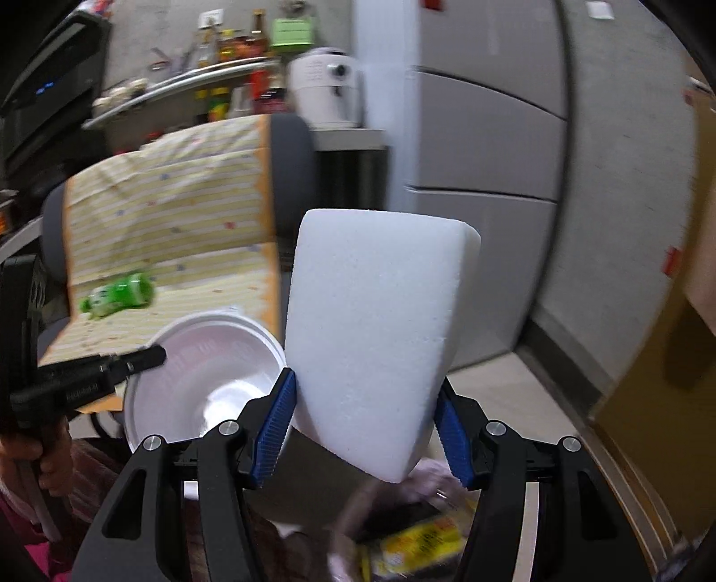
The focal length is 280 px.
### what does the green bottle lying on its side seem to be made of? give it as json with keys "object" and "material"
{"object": "green bottle", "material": "plastic"}

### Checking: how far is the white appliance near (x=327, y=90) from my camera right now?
62.3cm.

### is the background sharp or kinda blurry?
the background looks a bit blurry, like the camera was moving.

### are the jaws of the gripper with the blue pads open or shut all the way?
they're partly open, closed around a white block.

